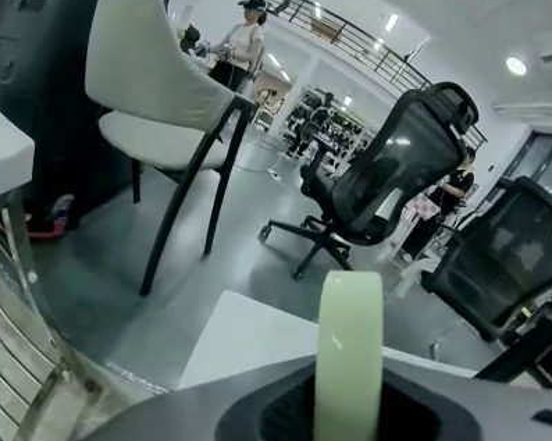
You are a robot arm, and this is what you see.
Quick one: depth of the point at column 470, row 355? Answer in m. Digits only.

0.985

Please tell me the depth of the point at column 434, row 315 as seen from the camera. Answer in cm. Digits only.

130.4

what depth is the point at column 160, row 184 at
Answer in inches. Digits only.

51.1

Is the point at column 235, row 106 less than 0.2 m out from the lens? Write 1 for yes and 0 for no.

0

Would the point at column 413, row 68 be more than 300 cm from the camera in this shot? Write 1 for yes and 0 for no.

1

